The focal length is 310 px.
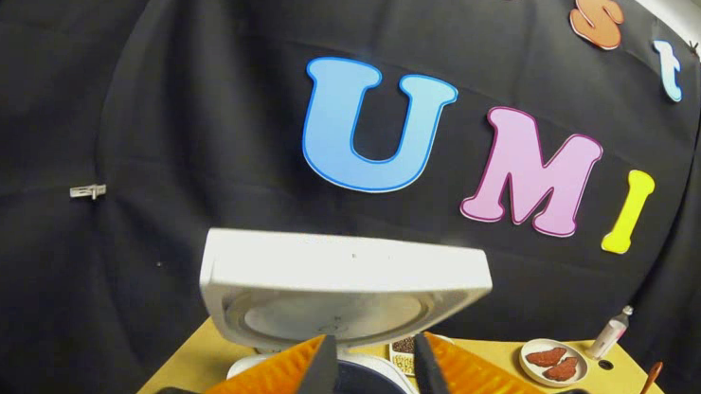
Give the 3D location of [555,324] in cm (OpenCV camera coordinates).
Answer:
(63.7, 45.8, 70.9)

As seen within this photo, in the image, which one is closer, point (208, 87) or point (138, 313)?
point (208, 87)

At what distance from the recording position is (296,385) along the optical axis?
0.091 metres

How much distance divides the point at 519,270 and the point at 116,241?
1.077 m

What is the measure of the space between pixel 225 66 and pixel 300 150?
28.6cm

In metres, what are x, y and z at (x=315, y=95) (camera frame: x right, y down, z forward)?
(-0.075, -0.241, 0.598)

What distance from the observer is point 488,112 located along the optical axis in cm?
59.7

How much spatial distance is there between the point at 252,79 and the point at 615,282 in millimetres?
1272

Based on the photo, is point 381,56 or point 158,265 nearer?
point 381,56

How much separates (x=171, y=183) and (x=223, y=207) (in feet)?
0.500

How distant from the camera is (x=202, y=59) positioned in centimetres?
57.5

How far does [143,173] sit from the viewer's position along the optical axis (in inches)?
24.60

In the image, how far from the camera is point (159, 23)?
0.531m

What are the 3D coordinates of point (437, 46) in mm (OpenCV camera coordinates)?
(184, -375, 568)

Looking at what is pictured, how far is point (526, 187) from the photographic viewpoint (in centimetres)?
63.1

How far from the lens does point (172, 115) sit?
604 mm

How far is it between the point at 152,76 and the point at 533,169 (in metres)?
0.968

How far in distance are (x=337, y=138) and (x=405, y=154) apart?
0.486ft

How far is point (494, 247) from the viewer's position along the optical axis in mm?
662

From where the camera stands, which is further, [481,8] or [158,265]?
[158,265]

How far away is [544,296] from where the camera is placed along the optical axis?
27.06 inches
